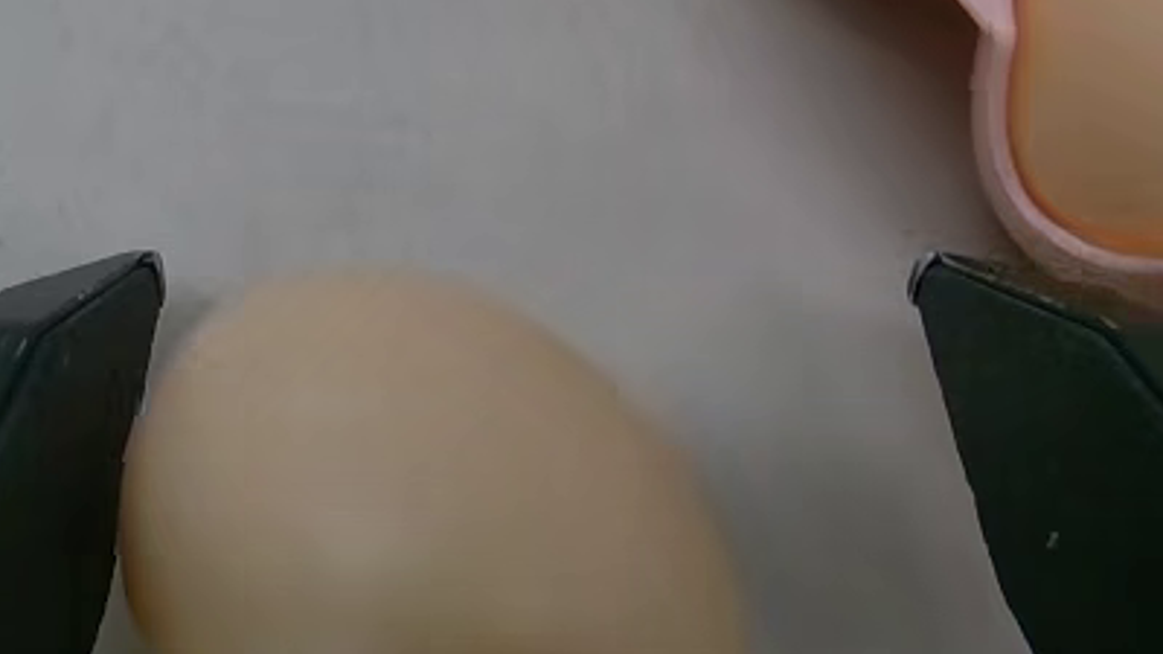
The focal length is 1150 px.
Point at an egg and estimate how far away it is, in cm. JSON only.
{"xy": [434, 600], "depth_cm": 7.2}
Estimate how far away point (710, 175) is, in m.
0.126
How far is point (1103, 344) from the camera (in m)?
0.074
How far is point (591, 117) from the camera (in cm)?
12.8
